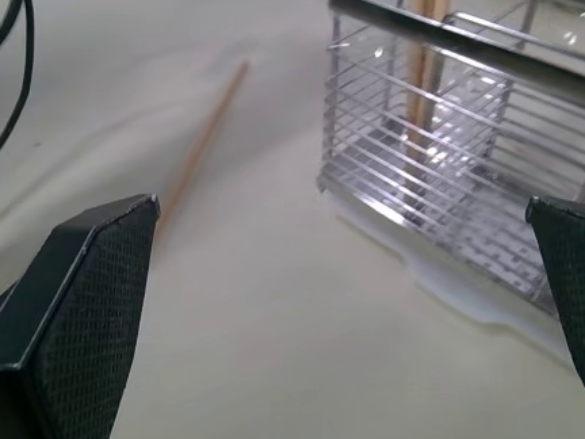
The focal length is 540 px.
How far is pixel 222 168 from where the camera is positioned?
1.171 ft

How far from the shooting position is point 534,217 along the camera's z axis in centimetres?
10.3

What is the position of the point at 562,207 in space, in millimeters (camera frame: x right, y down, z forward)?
(47, -2, 94)

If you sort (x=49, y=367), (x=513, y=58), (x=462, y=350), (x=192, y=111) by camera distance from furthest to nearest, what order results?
(x=192, y=111) > (x=462, y=350) > (x=513, y=58) > (x=49, y=367)

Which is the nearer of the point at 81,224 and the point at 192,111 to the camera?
the point at 81,224

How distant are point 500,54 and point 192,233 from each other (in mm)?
195

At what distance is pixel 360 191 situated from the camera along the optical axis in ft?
1.07

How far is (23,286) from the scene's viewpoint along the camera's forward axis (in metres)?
0.07

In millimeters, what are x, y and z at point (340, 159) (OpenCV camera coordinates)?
(30, -38, 332)

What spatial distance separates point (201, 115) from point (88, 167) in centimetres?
9.3

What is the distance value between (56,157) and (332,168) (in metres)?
0.19

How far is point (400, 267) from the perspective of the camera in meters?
0.31

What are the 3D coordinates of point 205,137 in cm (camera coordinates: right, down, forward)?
(-6.3, -5.9, 38.0)

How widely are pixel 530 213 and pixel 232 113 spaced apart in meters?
0.32

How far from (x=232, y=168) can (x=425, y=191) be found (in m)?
0.13

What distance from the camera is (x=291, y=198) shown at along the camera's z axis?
34.0 centimetres

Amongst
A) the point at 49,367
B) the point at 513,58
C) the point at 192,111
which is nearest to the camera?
the point at 49,367

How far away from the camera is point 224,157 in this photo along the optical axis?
0.36 m

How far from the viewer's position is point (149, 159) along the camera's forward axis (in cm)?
36.1

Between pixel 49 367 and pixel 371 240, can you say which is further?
pixel 371 240

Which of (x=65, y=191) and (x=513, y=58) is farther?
(x=65, y=191)

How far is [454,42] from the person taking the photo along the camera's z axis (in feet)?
0.67

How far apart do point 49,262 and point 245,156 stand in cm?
30.2
